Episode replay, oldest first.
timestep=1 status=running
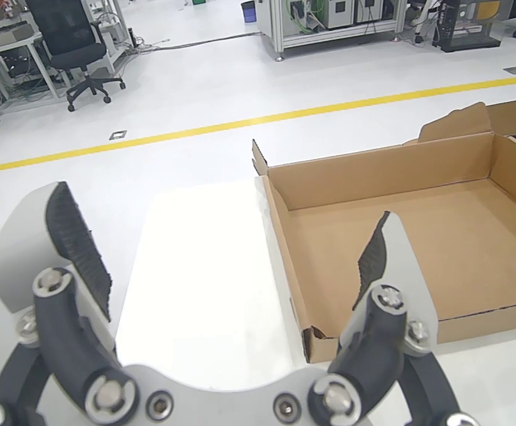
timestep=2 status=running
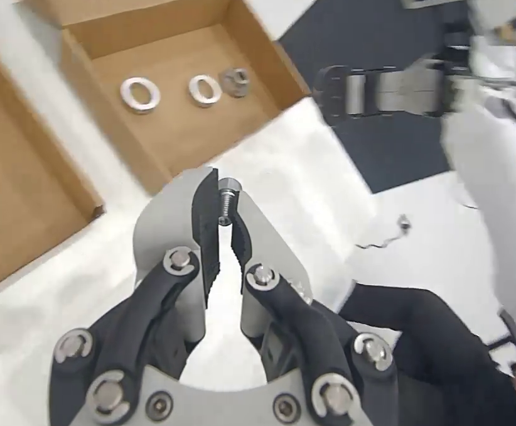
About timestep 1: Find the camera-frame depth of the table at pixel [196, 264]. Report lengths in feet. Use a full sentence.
The camera depth at the table at pixel [196, 264] is 1.3 feet.
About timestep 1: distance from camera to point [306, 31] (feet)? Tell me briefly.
The picture puts point [306, 31] at a depth of 9.6 feet.
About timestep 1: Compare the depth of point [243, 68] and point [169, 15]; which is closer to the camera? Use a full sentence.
Between point [243, 68] and point [169, 15], the one closer to the camera is point [243, 68].
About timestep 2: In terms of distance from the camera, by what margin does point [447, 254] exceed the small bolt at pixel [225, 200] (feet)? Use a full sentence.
Compared with the small bolt at pixel [225, 200], point [447, 254] is farther from the lens by 7.4 feet.
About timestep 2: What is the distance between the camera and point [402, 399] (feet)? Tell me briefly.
Point [402, 399] lies at roughly 3.1 feet from the camera.
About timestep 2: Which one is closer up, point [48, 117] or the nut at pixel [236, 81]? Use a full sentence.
Of point [48, 117] and the nut at pixel [236, 81], the lower depth value goes to point [48, 117].
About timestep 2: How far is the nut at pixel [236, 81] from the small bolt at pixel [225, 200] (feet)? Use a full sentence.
The small bolt at pixel [225, 200] lies at a distance from the nut at pixel [236, 81] of about 1.4 feet.
